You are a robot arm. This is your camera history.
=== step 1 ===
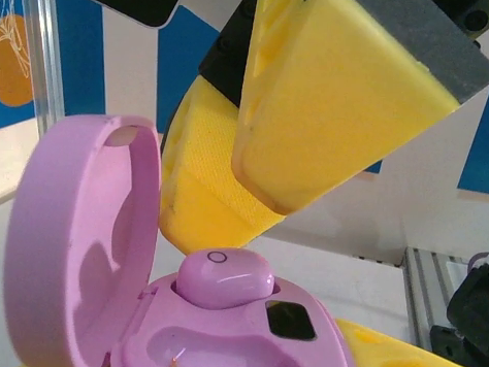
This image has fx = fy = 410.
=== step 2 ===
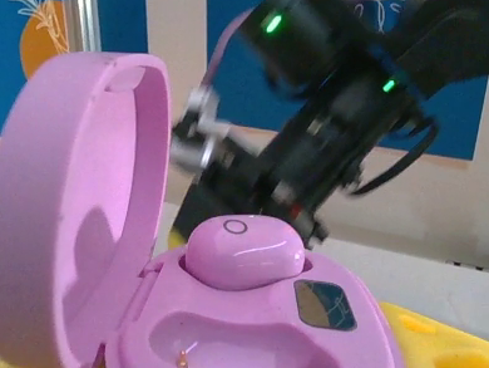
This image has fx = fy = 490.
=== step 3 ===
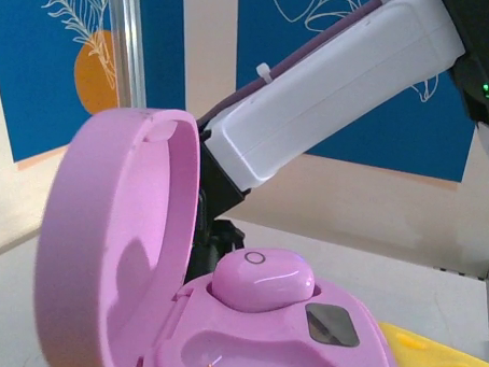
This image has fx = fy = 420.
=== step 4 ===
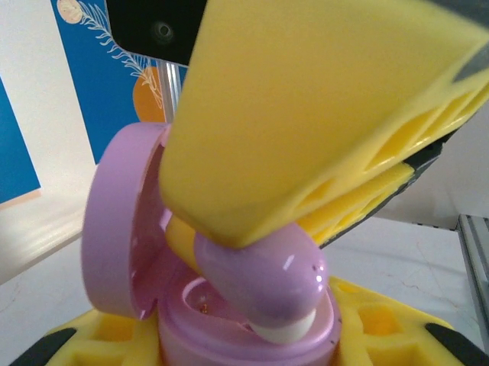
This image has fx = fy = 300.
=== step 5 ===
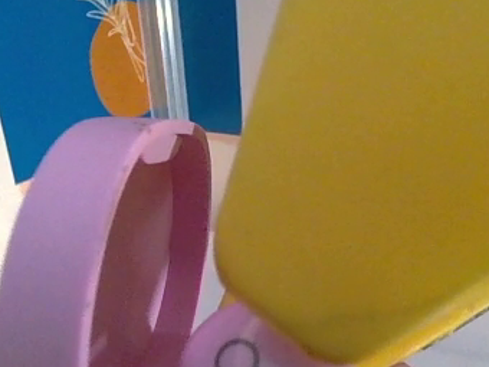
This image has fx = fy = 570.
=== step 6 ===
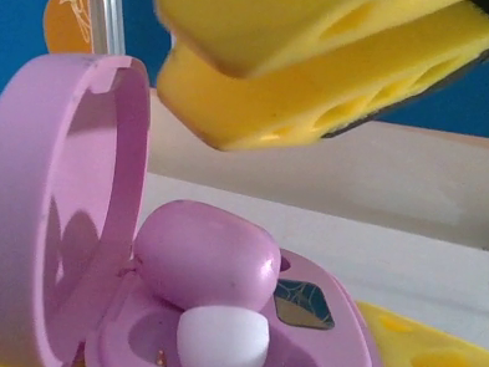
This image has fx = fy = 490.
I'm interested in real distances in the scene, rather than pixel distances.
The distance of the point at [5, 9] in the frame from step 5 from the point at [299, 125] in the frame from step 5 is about 708 millimetres.
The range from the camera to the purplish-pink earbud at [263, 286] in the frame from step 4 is 38 millimetres.
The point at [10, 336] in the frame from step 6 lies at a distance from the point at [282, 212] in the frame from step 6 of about 663 millimetres.
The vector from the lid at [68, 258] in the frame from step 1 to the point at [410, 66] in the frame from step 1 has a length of 62 millimetres.
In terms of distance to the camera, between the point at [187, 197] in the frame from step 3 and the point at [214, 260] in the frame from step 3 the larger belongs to the point at [214, 260] in the frame from step 3.
